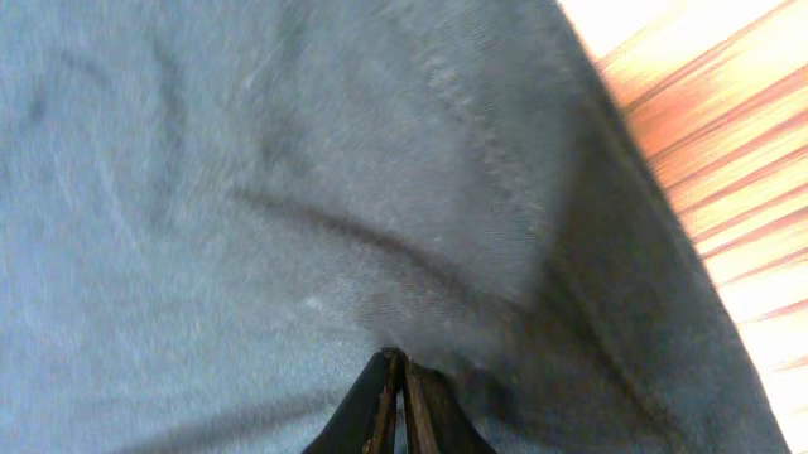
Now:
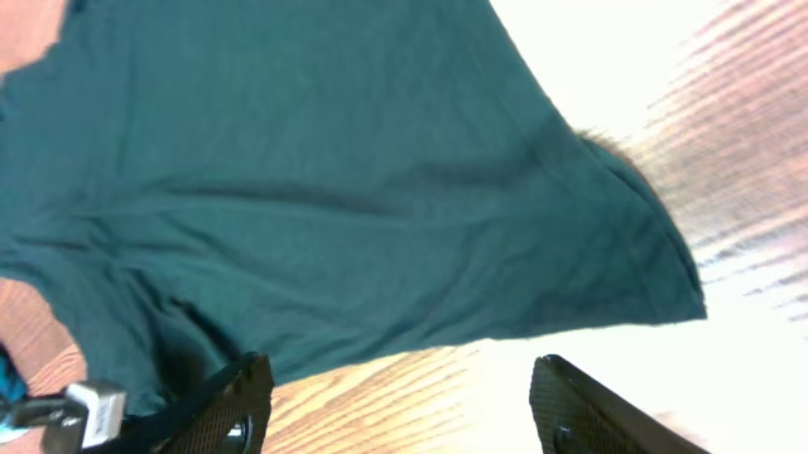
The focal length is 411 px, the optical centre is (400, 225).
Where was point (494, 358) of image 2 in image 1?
out of view
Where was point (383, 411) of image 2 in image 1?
out of view
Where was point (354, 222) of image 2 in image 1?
out of view
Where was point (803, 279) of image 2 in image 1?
out of view
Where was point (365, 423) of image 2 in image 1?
out of view
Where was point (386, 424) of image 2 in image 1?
out of view
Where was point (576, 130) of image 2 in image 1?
out of view
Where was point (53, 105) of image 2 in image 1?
out of view
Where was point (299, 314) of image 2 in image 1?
out of view
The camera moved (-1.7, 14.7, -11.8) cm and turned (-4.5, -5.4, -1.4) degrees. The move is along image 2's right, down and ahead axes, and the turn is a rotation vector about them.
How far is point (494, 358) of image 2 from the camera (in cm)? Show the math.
In image 1: out of view, so can't triangulate
Estimated depth ≈ 26.8 cm
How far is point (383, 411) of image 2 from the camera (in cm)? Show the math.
In image 1: out of view, so can't triangulate
Estimated depth ≈ 32.3 cm
